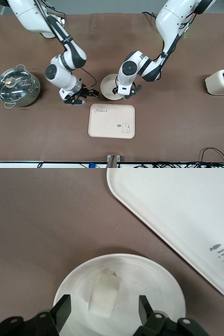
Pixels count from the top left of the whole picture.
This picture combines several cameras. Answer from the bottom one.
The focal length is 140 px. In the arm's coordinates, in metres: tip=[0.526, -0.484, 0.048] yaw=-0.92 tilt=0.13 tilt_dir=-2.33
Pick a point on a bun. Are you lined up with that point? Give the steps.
Bun: at (105, 295)
Where the gripper would land: (104, 302)
Gap right in the image: about 0.001 m
Gap up in the image: about 0.008 m
Image right, in the arm's axes = (cos(yaw), sin(yaw)) = (cos(-0.92), sin(-0.92)) = (0.606, -0.796)
Image up, in the arm's axes = (-sin(yaw), cos(yaw)) = (0.796, 0.606)
Move = gap right * image right + gap up * image up = 0.001 * (0.606, -0.796) + 0.008 * (0.796, 0.606) = (0.007, 0.004) m
Target = tip + move = (0.526, -0.484) + (0.007, 0.004) = (0.533, -0.480) m
Distance to move = sqrt(0.007^2 + 0.004^2) = 0.008 m
Lined up (within 0.02 m)? 0.008 < 0.02, so yes
